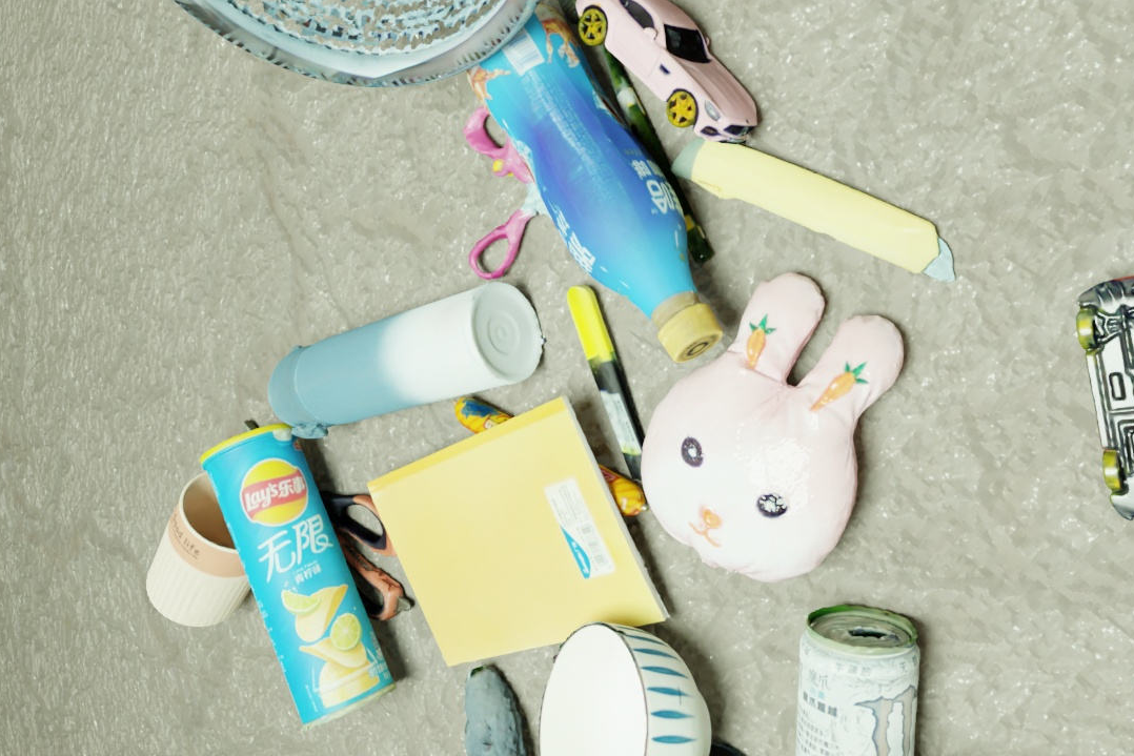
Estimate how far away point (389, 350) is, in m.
0.613
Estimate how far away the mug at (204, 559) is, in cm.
79.3
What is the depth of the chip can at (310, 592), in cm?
70.3
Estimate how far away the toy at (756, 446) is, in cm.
50.1
